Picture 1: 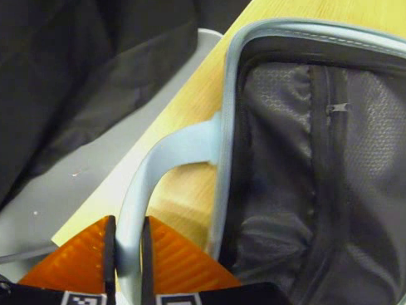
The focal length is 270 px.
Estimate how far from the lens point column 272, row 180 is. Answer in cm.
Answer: Its depth is about 20.3 cm.
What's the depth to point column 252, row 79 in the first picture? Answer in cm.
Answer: 19.3 cm or so.
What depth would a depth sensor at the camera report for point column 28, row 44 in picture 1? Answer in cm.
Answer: I'd estimate 41.2 cm.
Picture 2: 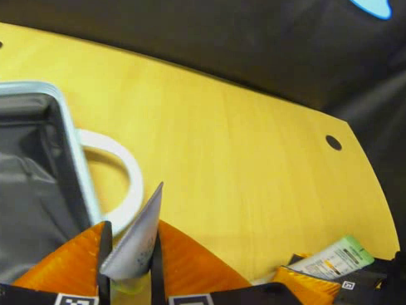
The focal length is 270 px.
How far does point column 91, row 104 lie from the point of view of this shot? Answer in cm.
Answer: 40.4 cm.
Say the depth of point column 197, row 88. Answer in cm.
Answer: Around 55.3 cm.
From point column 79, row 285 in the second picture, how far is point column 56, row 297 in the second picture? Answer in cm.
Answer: approx 1.5 cm
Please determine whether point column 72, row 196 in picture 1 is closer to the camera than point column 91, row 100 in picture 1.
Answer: No.
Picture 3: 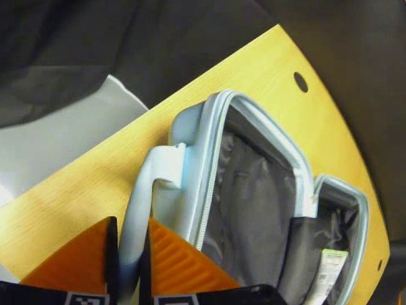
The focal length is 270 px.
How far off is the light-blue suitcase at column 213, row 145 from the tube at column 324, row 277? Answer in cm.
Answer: Roughly 41.1 cm in a straight line.
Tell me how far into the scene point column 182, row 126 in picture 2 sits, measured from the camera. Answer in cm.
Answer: I'd say 45.2 cm.
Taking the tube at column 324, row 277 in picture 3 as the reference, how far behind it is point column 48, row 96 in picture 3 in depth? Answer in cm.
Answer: My estimate is 39.6 cm.
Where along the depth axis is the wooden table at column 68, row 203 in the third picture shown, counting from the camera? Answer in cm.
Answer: 21.3 cm.
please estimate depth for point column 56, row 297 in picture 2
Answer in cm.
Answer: The camera is 6.5 cm from point column 56, row 297 in picture 2.
